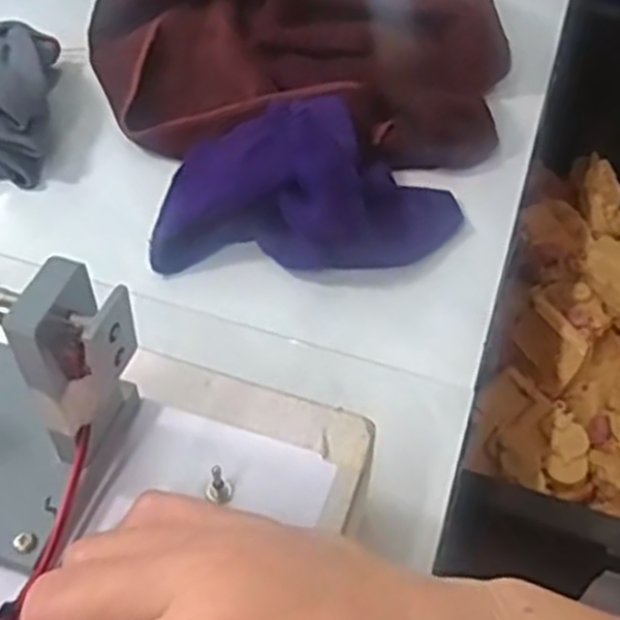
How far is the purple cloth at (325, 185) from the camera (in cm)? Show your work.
Edge pixels: (153, 228), (465, 220)
Real size ≈ 16.5 cm
Size in pixels = √((465 - 153)² + (228 - 220)²) = 312 px
Focal length ≈ 810 px
Depth = focal length · real size / size in pixels = 810 · 16.5 / 312 = 42.8 cm
